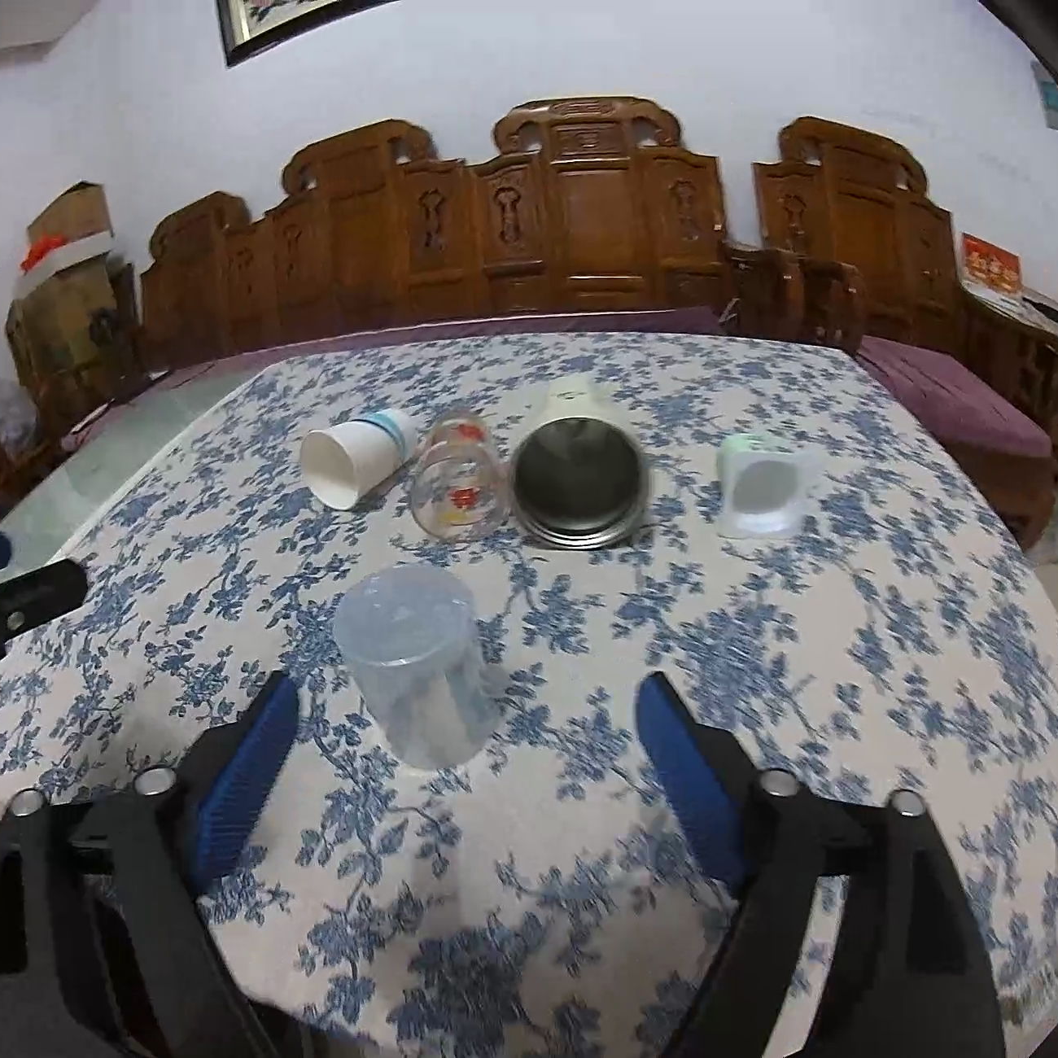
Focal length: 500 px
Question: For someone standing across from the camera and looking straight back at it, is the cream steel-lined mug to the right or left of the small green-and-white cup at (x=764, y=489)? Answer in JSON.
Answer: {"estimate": "right"}

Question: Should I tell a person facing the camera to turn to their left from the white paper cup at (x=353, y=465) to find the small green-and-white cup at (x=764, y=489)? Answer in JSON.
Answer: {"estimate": "yes"}

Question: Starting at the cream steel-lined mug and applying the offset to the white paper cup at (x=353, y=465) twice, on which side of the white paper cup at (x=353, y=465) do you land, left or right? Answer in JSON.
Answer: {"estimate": "left"}

